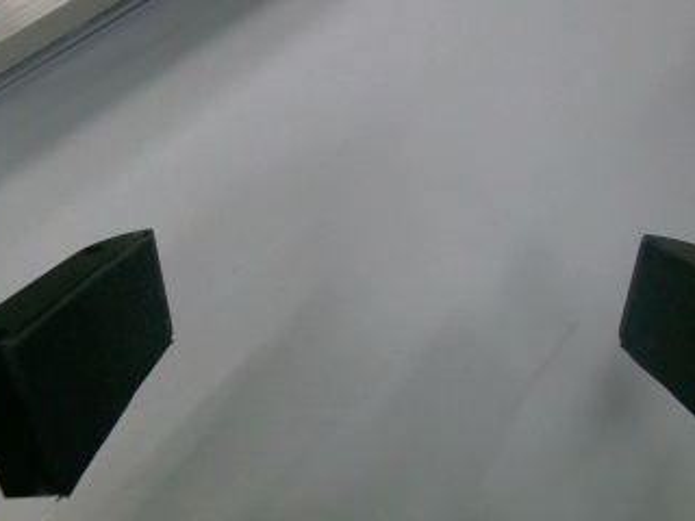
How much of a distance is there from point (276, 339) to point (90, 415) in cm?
6.3

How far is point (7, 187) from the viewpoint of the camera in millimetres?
160

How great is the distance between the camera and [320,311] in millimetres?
131

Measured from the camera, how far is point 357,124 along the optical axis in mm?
161

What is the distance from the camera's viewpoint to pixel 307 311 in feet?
0.432

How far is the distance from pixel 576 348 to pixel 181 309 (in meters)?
0.108

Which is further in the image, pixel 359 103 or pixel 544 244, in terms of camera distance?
pixel 359 103

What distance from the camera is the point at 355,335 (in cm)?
12.7

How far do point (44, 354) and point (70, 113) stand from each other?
0.144 metres

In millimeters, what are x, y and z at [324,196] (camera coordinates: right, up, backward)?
(-7, 20, -148)

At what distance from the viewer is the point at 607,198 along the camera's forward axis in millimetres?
140

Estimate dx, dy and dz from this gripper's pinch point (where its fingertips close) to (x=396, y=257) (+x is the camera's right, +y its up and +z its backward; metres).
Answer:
(0.001, 0.003, -0.026)

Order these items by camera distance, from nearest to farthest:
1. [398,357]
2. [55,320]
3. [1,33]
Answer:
1. [55,320]
2. [398,357]
3. [1,33]

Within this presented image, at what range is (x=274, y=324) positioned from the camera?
13.1cm

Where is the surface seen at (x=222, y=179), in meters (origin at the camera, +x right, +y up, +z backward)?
(-0.040, 0.026, -0.155)

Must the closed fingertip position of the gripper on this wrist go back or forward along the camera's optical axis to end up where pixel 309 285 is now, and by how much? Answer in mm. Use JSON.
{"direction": "forward", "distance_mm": 24}

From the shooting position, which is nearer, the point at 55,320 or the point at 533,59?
the point at 55,320

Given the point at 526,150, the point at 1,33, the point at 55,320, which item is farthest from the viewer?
the point at 1,33

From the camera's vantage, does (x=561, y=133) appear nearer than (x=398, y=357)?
No

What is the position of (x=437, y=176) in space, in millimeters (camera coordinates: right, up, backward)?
(29, 26, -149)

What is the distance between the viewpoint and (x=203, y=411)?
12.1 cm

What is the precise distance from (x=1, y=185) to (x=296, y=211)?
0.102 m

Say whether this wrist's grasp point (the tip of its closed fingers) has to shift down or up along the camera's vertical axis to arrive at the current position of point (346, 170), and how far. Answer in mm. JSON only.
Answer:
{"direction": "up", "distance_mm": 31}

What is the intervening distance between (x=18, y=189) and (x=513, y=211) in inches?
6.34

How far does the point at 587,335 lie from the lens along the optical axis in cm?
12.2

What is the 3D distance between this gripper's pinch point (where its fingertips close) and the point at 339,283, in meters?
0.029

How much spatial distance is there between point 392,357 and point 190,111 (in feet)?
0.371
